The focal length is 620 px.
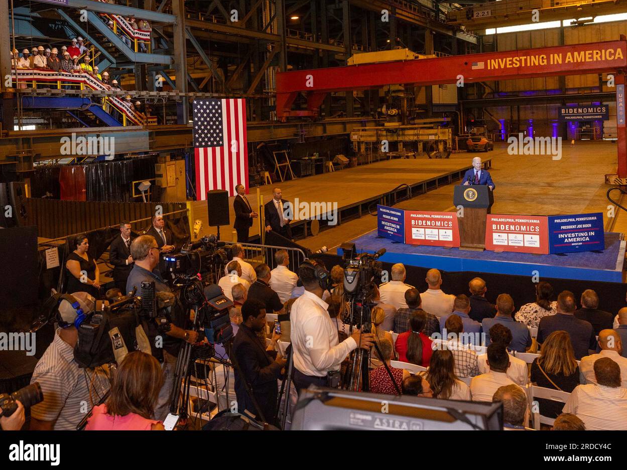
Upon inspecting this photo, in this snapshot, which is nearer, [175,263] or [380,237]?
[175,263]

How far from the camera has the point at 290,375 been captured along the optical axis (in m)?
4.42

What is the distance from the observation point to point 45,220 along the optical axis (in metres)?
14.5

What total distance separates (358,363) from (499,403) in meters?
2.59

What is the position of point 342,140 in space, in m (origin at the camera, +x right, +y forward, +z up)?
(1.69, 36.42, 5.60)

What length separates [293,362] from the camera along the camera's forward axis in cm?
467

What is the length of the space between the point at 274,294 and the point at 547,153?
35.3 metres

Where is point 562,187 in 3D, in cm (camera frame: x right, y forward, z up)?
(878, 2174, 166)

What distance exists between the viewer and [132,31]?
21.6 metres

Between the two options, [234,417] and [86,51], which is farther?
[86,51]

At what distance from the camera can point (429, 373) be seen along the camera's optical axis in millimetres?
4879

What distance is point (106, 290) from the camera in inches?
395

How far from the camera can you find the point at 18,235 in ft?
25.2

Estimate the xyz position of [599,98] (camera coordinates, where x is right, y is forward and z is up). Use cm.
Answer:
(2186, 4728, 1045)

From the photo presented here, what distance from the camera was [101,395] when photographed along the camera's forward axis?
176 inches

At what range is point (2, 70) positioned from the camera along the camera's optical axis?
15.9 m

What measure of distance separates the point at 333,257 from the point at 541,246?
12.8 ft

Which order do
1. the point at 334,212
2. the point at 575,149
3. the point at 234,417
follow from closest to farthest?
the point at 234,417 < the point at 334,212 < the point at 575,149

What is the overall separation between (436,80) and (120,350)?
1965 centimetres

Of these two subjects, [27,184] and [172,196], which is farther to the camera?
[172,196]

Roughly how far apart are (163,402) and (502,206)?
15.3 m

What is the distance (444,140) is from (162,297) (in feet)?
98.7

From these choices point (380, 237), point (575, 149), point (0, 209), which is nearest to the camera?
point (0, 209)
